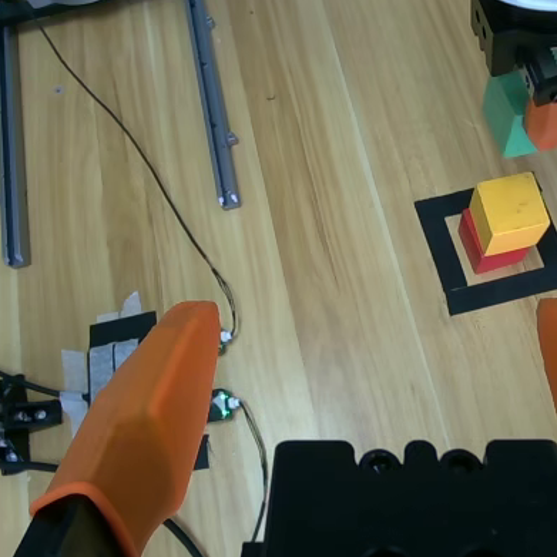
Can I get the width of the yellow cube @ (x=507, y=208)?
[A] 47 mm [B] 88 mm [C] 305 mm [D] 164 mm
[A]
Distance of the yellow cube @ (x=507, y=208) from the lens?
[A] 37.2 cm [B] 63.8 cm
[A]
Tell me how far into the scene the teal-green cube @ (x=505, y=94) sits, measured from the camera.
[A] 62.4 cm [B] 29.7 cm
[B]
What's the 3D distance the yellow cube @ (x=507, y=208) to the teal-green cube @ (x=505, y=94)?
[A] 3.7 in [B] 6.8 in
[A]
